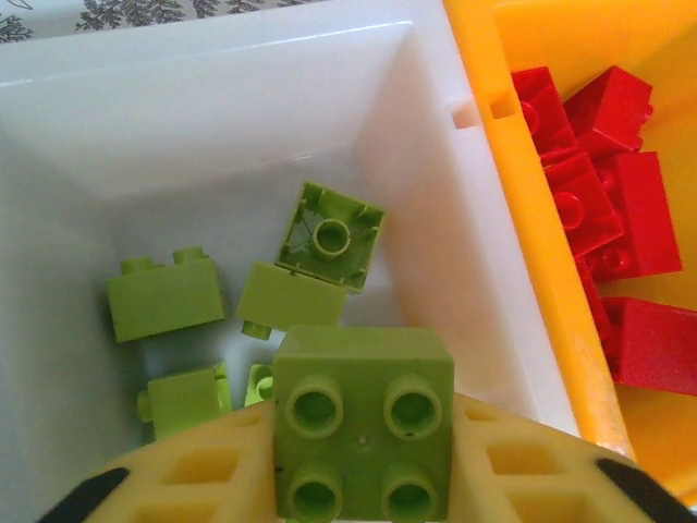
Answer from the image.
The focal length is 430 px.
If a tool must reach the green brick at 364,430 from the side facing the red lego at 608,111, is that left or right, from the camera's view?
A: left
B: right
Answer: B: right
If you slide a sheet of paper down over the printed photo from its top edge, which of the green brick at 364,430 or the red lego at 608,111 gets hidden first?
A: the green brick
B: the red lego
Answer: B: the red lego
Left or right: which direction should I push the red lego at 608,111 to close its gap with the photo's centre line?
A: left
B: right
Answer: A: left
Were the white bin at 154,141 exchanged with an item placed at the very middle of the picture, in which direction, right or left, would the white bin at 154,141 be carried?
A: right
B: left
Answer: A: right
If the goal is to get the white bin at 154,141 farther from the photo's vertical midline, should I tap its left or right side?
A: left
B: right
Answer: B: right
